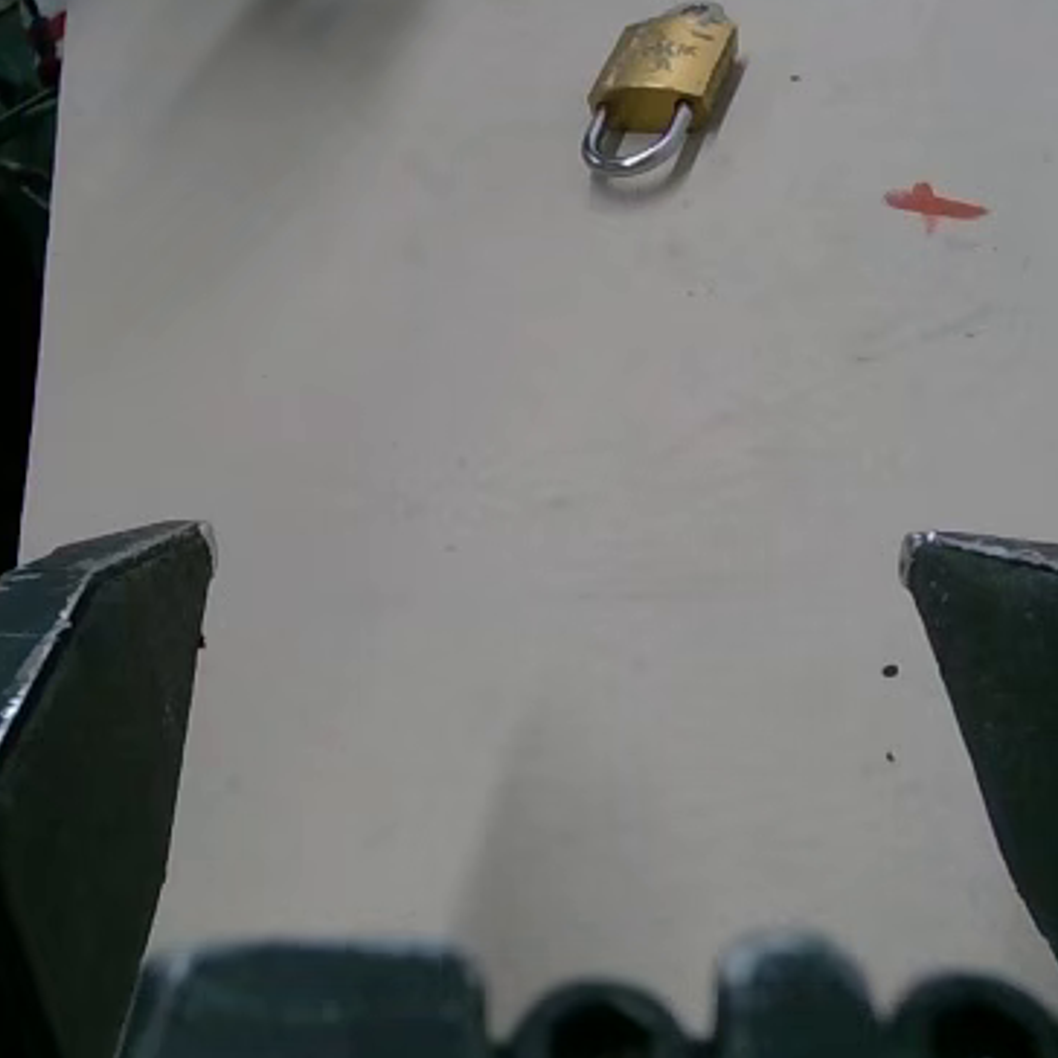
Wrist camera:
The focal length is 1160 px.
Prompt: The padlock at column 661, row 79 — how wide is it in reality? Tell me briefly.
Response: Around 1 inch, I'd say.

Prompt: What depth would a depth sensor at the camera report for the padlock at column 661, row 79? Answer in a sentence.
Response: It's roughly 9 inches from the lens.

